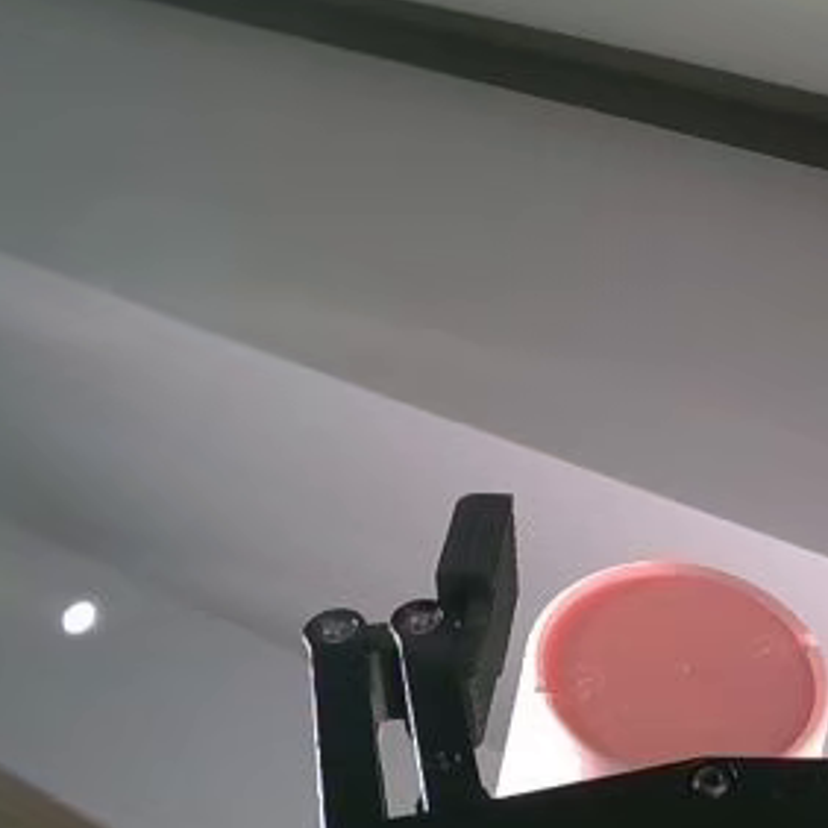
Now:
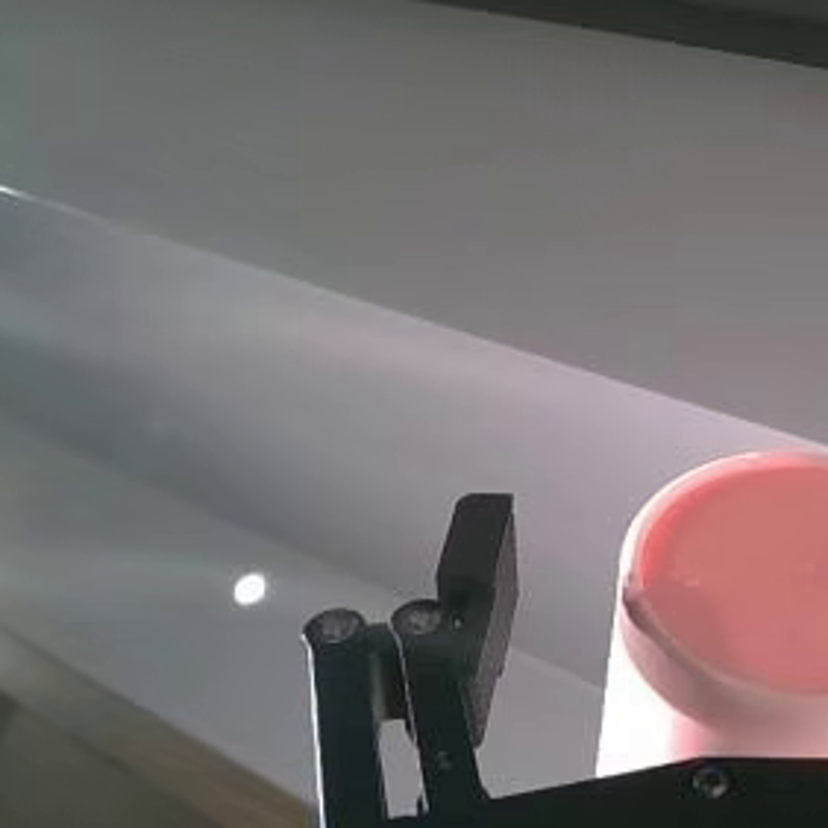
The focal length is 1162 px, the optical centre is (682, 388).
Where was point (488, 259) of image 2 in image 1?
[363, 303]
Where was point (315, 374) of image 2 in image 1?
[175, 406]
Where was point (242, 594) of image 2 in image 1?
[70, 623]
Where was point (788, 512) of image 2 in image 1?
[675, 616]
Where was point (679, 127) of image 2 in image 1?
[558, 184]
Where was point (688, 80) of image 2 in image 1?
[568, 138]
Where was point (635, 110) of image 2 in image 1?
[515, 163]
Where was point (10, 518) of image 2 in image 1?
out of view
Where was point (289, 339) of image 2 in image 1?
[150, 369]
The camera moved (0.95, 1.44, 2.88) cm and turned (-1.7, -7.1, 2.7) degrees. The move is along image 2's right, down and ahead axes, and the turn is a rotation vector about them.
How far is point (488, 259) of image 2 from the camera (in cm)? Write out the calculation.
In image 1: (363, 303)
Lens distortion: small
With the camera's turn undone = (363, 303) rotated by (1.7, 7.1, -2.7) degrees = (509, 282)
Parallax in y = 282 − 259 = 23 px
Pixels from centre = 282 − 388 = -106 px
Depth = (focal length × move down − pixels from centre × move ahead) ÷ parallax = (1162 × 1.44 − (-106) × 2.88) ÷ 23 = (1673.28 − (-305.28)) ÷ 23 = 1978.56 ÷ 23 = 86.0 cm
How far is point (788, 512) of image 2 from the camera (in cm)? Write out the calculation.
In image 1: (675, 616)
Lens distortion: small
With the camera's turn undone = (675, 616) rotated by (1.7, 7.1, -2.7) degrees = (829, 579)
Parallax in y = 579 − 512 = 67 px
Pixels from centre = 579 − 388 = 191 px
Depth = (focal length × move down − pixels from centre × move ahead) ÷ parallax = (1162 × 1.44 − 191 × 2.88) ÷ 67 = (1673.28 − 550.08) ÷ 67 = 1123.2 ÷ 67 = 16.8 cm
